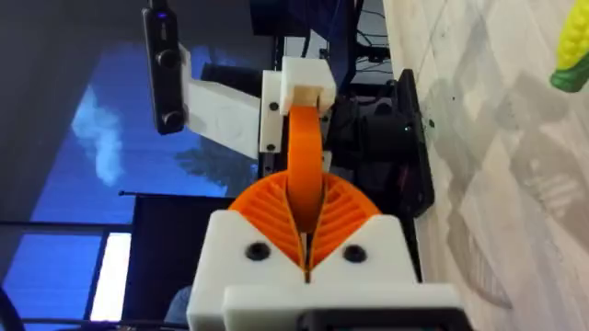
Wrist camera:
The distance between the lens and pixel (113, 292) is 1.97 m.
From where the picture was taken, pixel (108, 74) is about 2.55 m away.
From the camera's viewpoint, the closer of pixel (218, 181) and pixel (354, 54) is pixel (354, 54).
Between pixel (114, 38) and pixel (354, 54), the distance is 2.53 m.
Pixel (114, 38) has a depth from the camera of 2.67 m.
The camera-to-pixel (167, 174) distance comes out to 2.34 m.
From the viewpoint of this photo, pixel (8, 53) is 2.51 m away.
